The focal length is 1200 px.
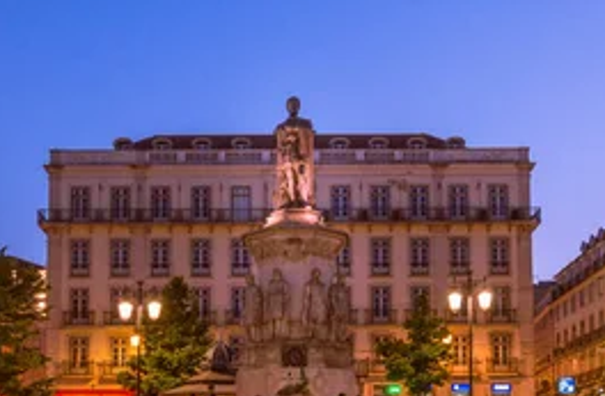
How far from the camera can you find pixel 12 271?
145 feet

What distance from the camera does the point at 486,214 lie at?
76.7 m

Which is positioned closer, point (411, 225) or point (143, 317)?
point (143, 317)

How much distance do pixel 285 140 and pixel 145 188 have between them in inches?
1797

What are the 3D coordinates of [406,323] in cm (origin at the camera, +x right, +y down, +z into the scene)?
(606, 733, 6937)

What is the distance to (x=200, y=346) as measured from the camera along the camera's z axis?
6332cm

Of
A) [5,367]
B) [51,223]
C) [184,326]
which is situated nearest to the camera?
[5,367]

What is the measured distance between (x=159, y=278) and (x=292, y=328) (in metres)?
45.5

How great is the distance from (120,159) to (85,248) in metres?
6.13

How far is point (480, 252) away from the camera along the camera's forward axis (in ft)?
252

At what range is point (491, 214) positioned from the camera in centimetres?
7691

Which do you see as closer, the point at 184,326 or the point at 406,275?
the point at 184,326

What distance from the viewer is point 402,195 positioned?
254ft

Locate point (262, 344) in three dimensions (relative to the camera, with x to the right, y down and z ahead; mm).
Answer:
(-1060, 3885, 31624)

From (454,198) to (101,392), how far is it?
2548cm

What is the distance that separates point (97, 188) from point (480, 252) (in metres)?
24.9

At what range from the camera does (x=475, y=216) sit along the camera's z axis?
252 ft

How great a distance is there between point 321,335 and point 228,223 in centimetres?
4503

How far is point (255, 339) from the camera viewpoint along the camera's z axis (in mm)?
31801

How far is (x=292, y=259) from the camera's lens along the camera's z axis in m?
31.8

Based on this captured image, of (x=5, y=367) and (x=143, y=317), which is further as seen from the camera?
(x=143, y=317)

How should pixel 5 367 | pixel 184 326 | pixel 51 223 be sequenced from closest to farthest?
pixel 5 367 < pixel 184 326 < pixel 51 223

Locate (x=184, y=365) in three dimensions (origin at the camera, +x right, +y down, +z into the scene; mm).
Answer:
(-6106, 8666, 61870)
